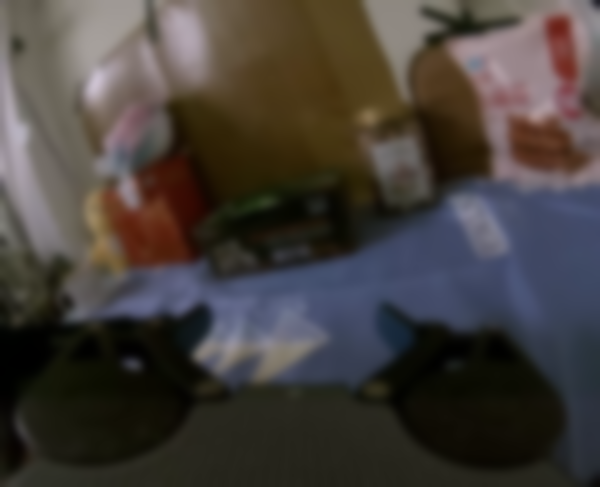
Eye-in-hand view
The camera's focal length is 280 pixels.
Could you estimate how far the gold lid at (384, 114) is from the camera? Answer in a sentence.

The gold lid at (384, 114) has a depth from the camera of 335 mm.

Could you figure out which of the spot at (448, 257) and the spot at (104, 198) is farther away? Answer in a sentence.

Of the spot at (448, 257) and the spot at (104, 198), the more remote from the camera is the spot at (104, 198).

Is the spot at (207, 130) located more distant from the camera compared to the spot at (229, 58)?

Yes

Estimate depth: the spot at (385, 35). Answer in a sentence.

Seen from the camera, the spot at (385, 35) lies at a depth of 341 mm.

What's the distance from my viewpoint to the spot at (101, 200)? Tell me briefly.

The spot at (101, 200) is at a depth of 531 mm.

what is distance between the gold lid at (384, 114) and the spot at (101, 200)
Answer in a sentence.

Between the gold lid at (384, 114) and the spot at (101, 200), the distance is 603 mm.

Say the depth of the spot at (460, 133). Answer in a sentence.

Relative to the camera, the spot at (460, 133) sits at a depth of 360 mm.

